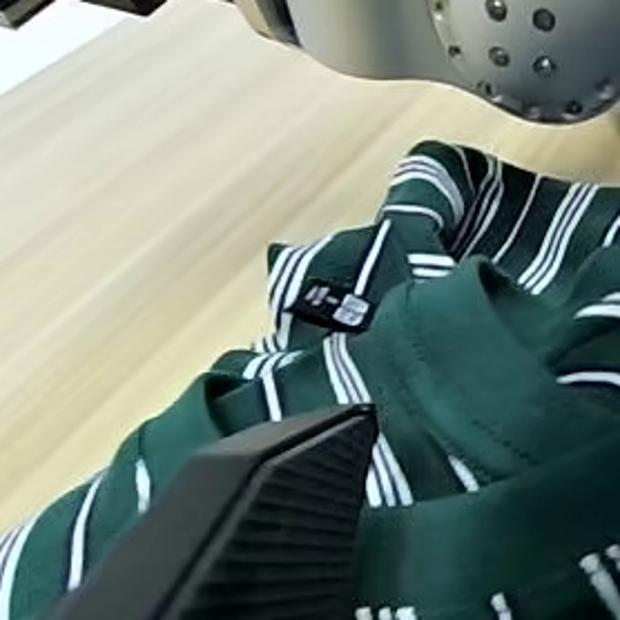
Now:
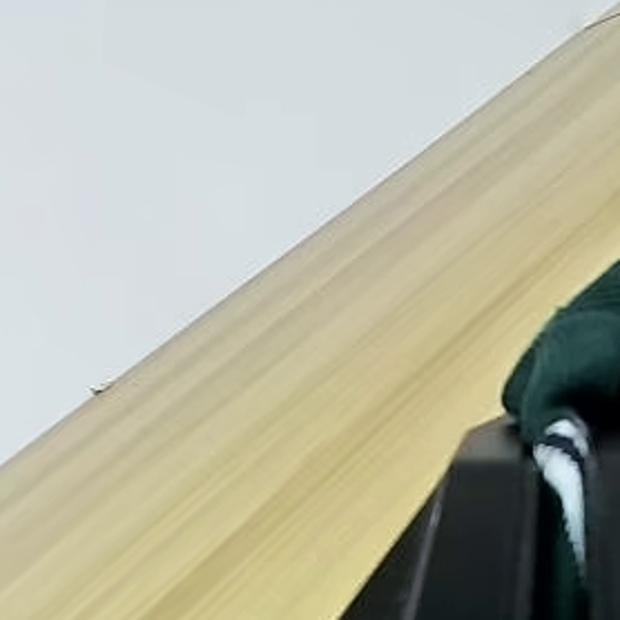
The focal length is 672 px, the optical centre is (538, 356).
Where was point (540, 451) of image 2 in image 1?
moved
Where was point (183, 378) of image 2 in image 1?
out of view
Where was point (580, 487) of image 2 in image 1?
moved
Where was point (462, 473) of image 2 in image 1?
on the gripper
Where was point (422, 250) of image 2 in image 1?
out of view
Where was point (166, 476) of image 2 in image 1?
out of view
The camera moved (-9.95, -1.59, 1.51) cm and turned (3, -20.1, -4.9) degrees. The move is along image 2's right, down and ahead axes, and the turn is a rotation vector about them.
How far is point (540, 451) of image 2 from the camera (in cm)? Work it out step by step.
In image 1: it moved, so can't triangulate
Depth by eye ≈ 7.5 cm
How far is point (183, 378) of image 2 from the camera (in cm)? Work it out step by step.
In image 1: out of view, so can't triangulate
Depth by eye ≈ 55.9 cm
